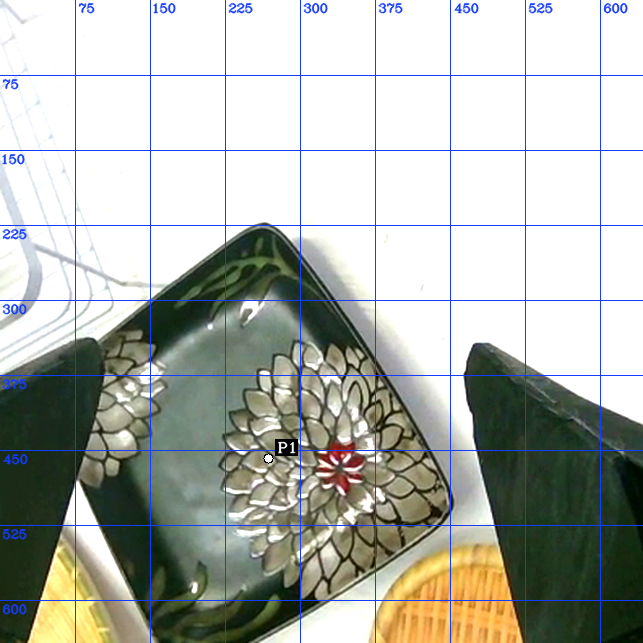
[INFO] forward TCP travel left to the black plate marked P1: 0.071 m
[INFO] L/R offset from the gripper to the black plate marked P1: Left 0.015 m
